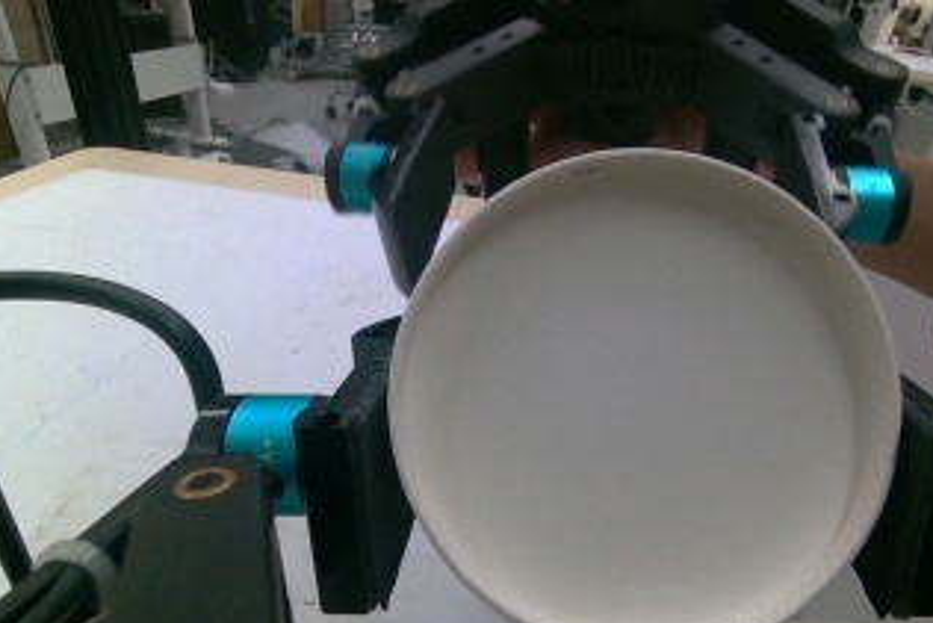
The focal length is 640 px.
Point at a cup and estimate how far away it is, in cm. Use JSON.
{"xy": [642, 400], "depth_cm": 7.0}
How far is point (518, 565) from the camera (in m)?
0.07
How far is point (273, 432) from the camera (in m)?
0.07
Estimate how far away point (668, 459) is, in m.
0.07
